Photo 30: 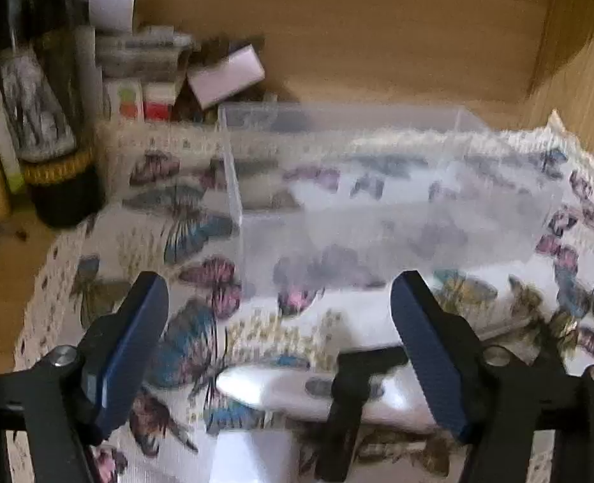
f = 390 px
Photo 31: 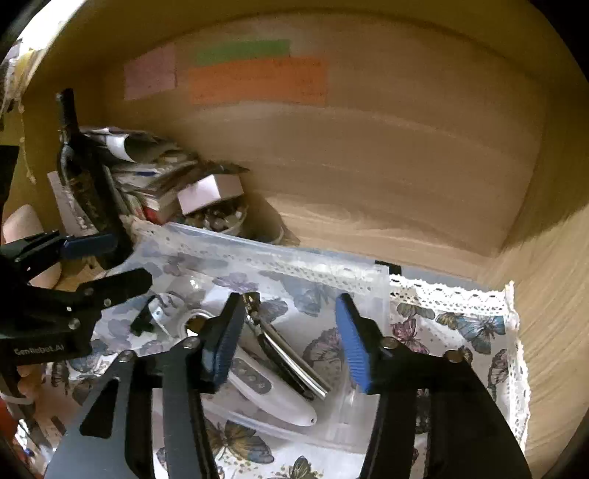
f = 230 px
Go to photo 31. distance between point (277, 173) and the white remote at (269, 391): 10.6 in
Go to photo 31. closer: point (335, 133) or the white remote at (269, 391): the white remote at (269, 391)
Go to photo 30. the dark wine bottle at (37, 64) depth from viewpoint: 8.0 in
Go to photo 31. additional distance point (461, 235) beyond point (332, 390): 3.6 in
